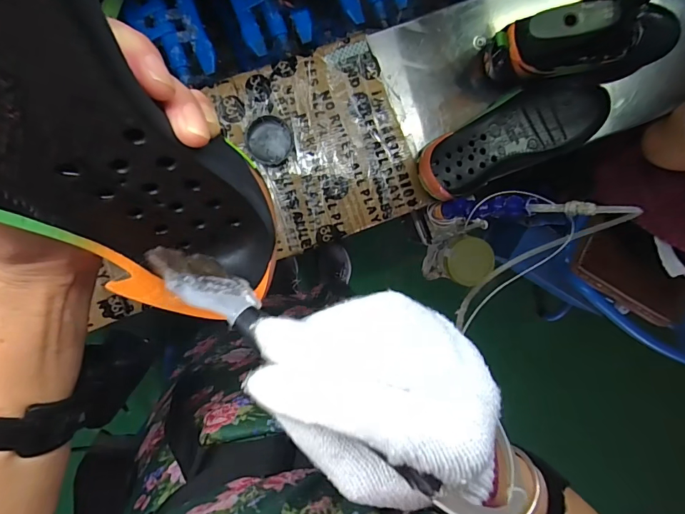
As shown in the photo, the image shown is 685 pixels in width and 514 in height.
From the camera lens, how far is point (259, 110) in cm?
53.7

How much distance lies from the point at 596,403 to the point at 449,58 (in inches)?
51.36

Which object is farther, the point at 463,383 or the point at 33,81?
the point at 463,383

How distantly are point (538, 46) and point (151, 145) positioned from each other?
1.531 ft

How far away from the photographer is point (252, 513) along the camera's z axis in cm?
21.3

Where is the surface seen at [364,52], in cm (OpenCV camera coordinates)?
(3.0, -26.9, 54.6)

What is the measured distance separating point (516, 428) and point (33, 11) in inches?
79.83

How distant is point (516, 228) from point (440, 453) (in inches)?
42.35

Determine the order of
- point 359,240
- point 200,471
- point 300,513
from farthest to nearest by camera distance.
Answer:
point 359,240 > point 200,471 > point 300,513

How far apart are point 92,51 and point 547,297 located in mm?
1509

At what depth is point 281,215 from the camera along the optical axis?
55.8cm

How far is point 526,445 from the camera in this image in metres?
1.73

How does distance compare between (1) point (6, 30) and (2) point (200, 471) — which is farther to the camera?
(2) point (200, 471)

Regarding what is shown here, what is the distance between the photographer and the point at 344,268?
49.97 inches

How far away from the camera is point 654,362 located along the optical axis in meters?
1.06

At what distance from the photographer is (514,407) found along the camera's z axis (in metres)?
1.75

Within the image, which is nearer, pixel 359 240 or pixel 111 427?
pixel 111 427

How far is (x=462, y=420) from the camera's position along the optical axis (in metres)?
0.17

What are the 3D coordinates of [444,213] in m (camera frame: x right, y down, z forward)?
(0.138, -0.059, 0.559)

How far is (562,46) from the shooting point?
0.48 metres

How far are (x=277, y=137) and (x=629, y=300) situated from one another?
0.82m

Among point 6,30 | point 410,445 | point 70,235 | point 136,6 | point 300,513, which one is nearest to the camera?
point 6,30

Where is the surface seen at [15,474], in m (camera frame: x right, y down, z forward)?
(-0.186, 0.123, 0.235)
